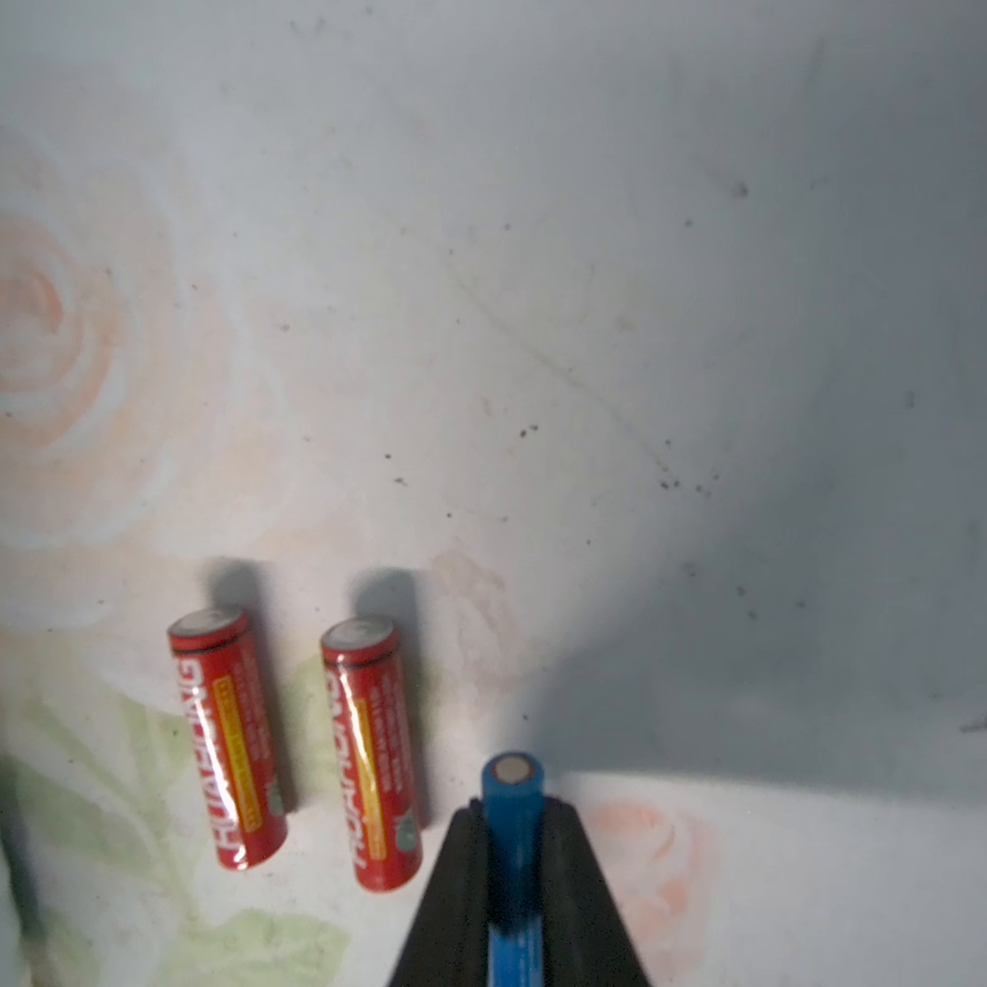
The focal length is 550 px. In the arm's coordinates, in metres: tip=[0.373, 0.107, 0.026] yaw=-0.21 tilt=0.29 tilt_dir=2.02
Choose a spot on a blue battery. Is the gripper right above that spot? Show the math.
Blue battery: at (509, 781)
Going straight down, the gripper lands at: (497, 820)
Error right in the image ≈ 0.003 m
Error up in the image ≈ 0.011 m
Image right, in the arm's axes = (cos(yaw), sin(yaw)) = (cos(-0.21), sin(-0.21)) = (0.978, -0.208)
Image up, in the arm's axes = (-sin(yaw), cos(yaw)) = (0.208, 0.978)
Move = error right × image right + error up × image up = 0.003 × (0.978, -0.208) + 0.011 × (0.208, 0.978) = (0.005, 0.010) m
Target = tip + move = (0.373, 0.107) + (0.005, 0.010) = (0.378, 0.117) m
Distance to move = √(0.005² + 0.010²) = 0.011 m
Lined up (within 0.02 m)? 0.011 < 0.02, so yes
